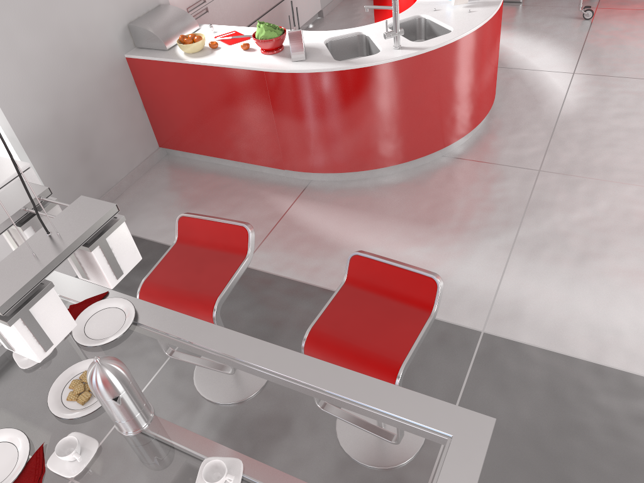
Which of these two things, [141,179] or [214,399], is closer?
[214,399]

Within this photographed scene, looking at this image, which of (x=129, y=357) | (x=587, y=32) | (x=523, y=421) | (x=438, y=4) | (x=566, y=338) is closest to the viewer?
(x=129, y=357)

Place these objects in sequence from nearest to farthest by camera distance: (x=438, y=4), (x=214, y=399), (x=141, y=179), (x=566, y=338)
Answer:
(x=214, y=399)
(x=566, y=338)
(x=438, y=4)
(x=141, y=179)

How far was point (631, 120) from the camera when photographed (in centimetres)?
415

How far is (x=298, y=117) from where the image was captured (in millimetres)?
3732

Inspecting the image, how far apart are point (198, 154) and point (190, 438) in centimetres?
326

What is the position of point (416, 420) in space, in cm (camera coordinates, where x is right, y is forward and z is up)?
(25, 149, -48)

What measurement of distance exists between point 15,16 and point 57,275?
2.03 metres

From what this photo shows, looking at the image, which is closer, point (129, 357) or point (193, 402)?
point (193, 402)

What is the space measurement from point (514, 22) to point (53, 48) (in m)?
4.41

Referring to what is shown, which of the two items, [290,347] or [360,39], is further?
[360,39]

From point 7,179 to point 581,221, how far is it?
330 centimetres

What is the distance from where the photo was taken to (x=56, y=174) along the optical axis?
377 centimetres

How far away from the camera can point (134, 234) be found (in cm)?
390

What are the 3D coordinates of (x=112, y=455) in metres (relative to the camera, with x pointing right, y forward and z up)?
(-0.57, 1.52, -0.59)

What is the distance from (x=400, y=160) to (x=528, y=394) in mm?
1901

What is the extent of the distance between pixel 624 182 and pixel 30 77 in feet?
12.6

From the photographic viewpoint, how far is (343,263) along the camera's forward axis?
3.41 m

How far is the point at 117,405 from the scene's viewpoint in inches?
58.0

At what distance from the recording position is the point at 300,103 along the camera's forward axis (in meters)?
3.65

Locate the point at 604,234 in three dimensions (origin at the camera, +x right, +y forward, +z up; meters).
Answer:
(1.67, 3.31, 0.04)

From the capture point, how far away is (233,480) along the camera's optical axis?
4.55ft

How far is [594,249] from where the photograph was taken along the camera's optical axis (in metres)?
3.23
